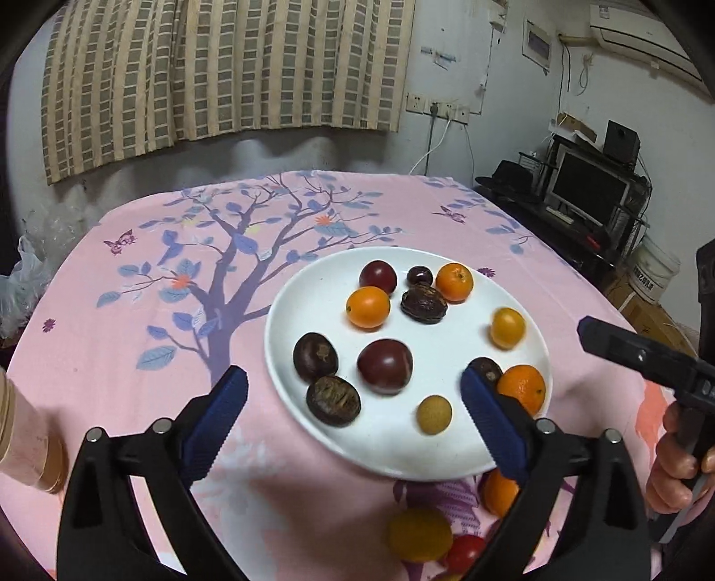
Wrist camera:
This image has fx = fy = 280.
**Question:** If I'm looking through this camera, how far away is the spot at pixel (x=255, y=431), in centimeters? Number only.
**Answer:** 17.2

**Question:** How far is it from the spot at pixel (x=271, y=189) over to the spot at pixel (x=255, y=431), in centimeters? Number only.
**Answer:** 46.4

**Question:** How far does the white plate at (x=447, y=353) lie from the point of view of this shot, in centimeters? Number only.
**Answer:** 24.2

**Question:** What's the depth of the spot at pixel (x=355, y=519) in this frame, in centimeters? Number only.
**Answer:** 13.2

